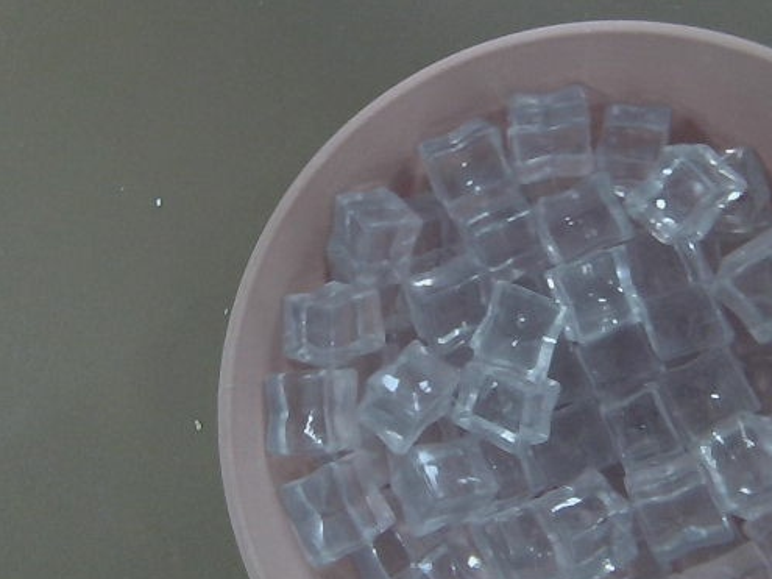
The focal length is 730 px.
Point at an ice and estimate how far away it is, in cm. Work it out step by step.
Location: (309, 403)
Edges: (267, 414), (354, 410)
Apparent size = √((354 − 267)² + (414 − 410)²) = 87 px
Physical size ≈ 2.5 cm
Distance = focal length × physical size / apparent size = 730 × 2.5 / 87 = 21.0 cm
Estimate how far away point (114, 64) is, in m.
0.340
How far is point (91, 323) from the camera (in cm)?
31.1
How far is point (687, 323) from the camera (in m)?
0.216
